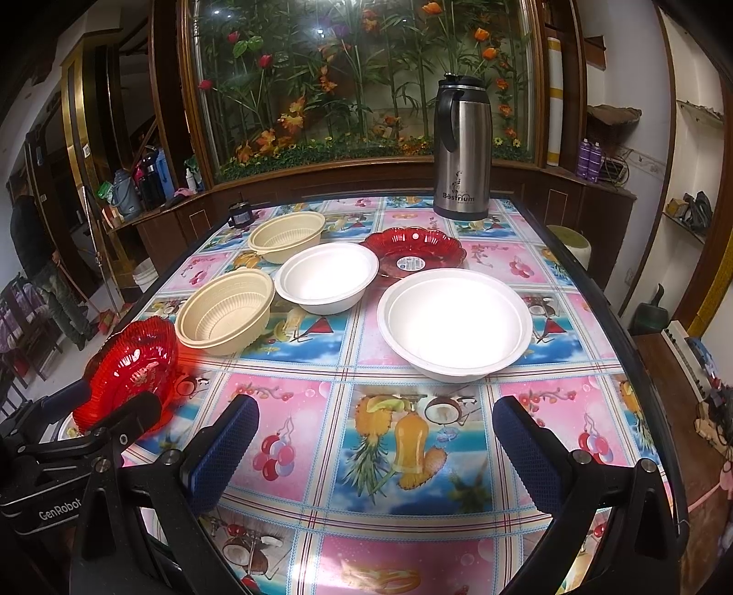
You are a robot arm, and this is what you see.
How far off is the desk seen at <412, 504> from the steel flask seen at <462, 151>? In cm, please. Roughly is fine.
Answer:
56 centimetres
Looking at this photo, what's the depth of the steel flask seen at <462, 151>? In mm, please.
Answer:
459 millimetres
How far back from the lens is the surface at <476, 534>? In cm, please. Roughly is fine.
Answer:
15 centimetres
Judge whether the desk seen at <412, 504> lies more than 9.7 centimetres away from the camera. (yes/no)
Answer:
Yes
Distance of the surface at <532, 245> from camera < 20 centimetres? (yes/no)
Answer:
No
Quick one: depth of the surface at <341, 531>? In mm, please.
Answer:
164 millimetres
